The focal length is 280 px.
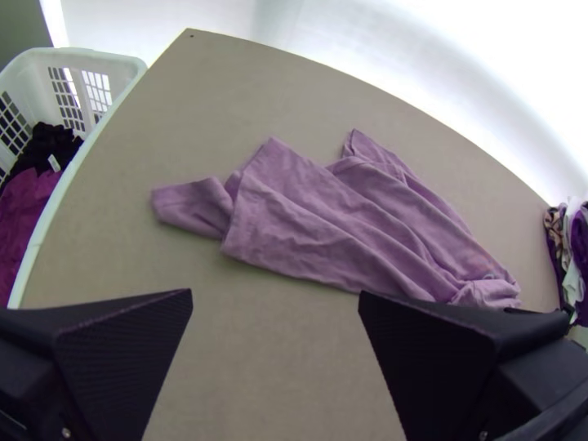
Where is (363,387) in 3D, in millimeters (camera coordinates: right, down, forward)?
(81, 187, 271)

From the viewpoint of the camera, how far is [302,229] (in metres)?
0.29

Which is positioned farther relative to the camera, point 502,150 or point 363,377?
point 502,150

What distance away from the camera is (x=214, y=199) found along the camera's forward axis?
0.902ft

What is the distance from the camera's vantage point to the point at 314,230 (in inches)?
11.58

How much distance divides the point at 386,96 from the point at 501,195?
1.022 ft

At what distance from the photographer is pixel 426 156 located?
427 mm

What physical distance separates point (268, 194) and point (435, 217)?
230 mm

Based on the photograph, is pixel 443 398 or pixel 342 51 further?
pixel 342 51

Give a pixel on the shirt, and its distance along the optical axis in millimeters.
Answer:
[336,220], 315 millimeters

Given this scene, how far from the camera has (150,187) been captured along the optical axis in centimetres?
28.8

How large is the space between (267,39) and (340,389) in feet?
1.93

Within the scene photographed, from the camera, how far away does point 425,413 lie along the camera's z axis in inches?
2.35

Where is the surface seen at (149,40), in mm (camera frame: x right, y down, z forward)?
(-315, -408, 474)

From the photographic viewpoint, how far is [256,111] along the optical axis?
1.190 ft

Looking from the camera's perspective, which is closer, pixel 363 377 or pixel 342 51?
pixel 363 377

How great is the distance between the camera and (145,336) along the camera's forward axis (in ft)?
0.22

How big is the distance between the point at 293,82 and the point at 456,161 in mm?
322

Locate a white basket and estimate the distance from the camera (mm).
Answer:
(77, 154), 276 mm
